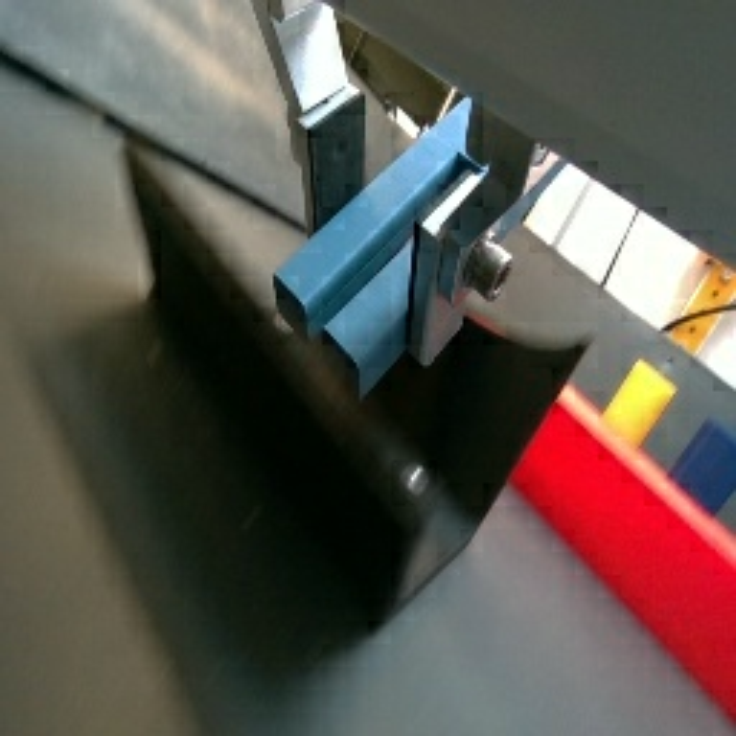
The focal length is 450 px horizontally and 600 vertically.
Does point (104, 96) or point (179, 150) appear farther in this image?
point (179, 150)

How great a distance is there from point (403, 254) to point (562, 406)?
0.552ft

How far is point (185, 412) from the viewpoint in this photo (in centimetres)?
12.6

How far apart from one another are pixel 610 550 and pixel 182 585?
0.800 feet

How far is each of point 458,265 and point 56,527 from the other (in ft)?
0.300

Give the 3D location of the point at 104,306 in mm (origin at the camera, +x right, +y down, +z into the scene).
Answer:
(-79, -14, 138)

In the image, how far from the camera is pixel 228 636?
0.085 metres

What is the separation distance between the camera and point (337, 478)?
0.105m

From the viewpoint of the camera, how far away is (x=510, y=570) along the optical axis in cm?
18.5

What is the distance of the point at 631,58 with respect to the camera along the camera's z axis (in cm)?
5.5

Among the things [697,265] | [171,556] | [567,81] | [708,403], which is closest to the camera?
[567,81]

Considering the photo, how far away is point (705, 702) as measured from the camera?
0.217m

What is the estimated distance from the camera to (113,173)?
0.747 feet

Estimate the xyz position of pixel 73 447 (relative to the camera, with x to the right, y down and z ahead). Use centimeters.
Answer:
(-6.0, 1.2, 9.3)

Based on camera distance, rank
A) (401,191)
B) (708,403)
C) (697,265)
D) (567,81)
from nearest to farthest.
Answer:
(567,81) < (401,191) < (708,403) < (697,265)

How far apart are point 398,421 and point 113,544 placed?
4.91 inches

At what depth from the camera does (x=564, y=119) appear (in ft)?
0.206

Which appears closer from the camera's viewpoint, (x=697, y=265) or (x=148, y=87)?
(x=148, y=87)

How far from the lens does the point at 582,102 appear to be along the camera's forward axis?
6.0 centimetres

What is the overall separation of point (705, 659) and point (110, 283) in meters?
0.304

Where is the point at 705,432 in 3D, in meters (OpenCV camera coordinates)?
(0.289, 0.041, 0.371)

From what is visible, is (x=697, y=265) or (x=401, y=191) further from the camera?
(x=697, y=265)

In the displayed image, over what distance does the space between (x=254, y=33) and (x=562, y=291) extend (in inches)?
16.64
